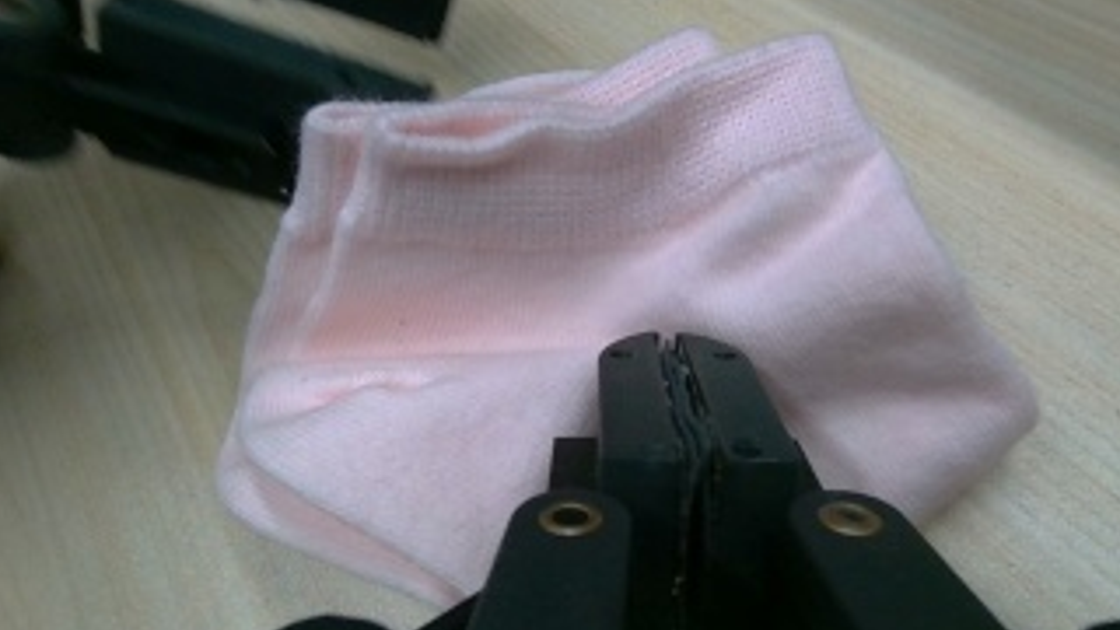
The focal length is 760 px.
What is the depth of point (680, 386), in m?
0.085
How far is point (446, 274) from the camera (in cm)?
9.5
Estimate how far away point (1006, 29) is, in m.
0.142
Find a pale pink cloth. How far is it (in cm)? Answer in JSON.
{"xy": [561, 211], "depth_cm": 9.2}
